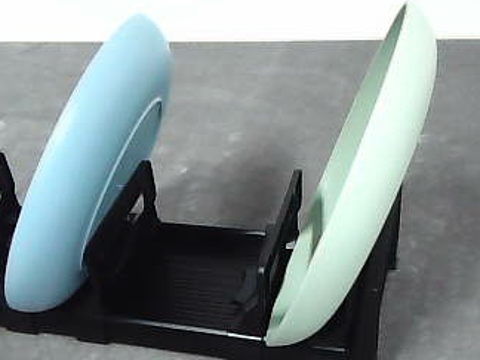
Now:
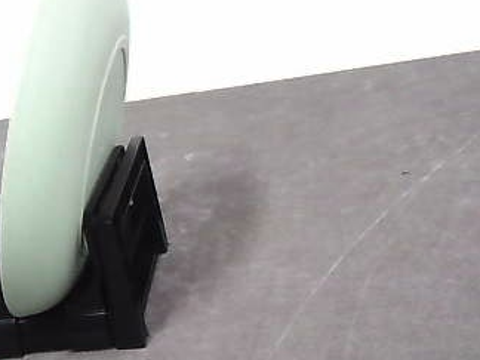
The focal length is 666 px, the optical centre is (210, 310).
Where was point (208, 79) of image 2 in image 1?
[447, 26]
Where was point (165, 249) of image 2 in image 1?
[394, 267]
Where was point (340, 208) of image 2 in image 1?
out of view
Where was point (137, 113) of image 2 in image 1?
[365, 60]
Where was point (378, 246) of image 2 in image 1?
out of view
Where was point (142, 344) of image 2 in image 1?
out of view
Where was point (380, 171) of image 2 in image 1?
out of view
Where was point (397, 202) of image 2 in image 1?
out of view
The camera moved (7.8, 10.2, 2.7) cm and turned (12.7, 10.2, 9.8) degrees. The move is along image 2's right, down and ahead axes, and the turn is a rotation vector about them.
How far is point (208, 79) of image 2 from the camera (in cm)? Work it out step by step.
Match in image 1: (447, 26)
Lens distortion: small
Corrected for the turn = (447, 26) rotated by (-12.7, -10.2, -9.8) degrees = (275, 173)
Disparity in y = 173 - 79 = 94 px
Pixels from centre = 173 - 310 = -137 px
Depth = (focal length * move down - pixels from centre * move ahead) / disparity = (666 * 10.2 - (-137) * 2.7) / 94 = (6793.2 - (-369.9)) / 94 = 7163.1 / 94 = 76.2 cm
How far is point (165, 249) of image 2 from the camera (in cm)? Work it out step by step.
Match in image 1: (394, 267)
Lens distortion: small
Corrected for the turn = (394, 267) rotated by (-12.7, -10.2, -9.8) degrees = (275, 394)
Disparity in y = 394 - 249 = 145 px
Pixels from centre = 394 - 310 = 84 px
Depth = (focal length * move down - pixels from centre * move ahead) / disparity = (666 * 10.2 - 84 * 2.7) / 145 = (6793.2 - 226.8) / 145 = 6566.4 / 145 = 45.3 cm
